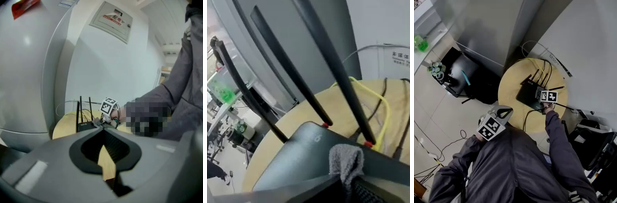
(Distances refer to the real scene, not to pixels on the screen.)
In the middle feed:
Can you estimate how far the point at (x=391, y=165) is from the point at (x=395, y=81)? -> approx. 23.9 centimetres
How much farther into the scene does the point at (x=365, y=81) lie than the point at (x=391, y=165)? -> approx. 20.0 centimetres
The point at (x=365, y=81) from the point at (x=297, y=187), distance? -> approx. 29.5 centimetres
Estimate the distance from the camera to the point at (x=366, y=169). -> approx. 8.1 centimetres
